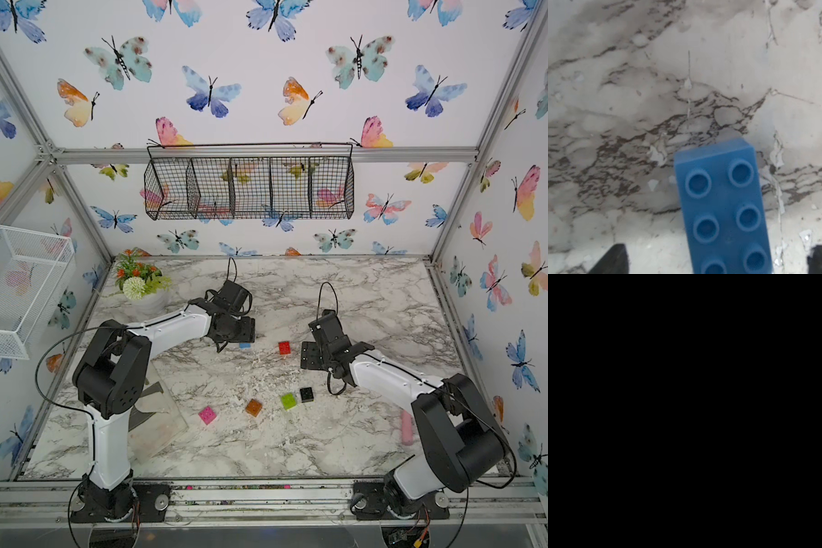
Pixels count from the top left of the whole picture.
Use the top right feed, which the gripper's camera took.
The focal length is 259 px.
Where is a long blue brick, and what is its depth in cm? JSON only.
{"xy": [724, 233], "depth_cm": 9.6}
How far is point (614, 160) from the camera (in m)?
0.11
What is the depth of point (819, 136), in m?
0.12
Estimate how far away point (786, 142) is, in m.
0.12
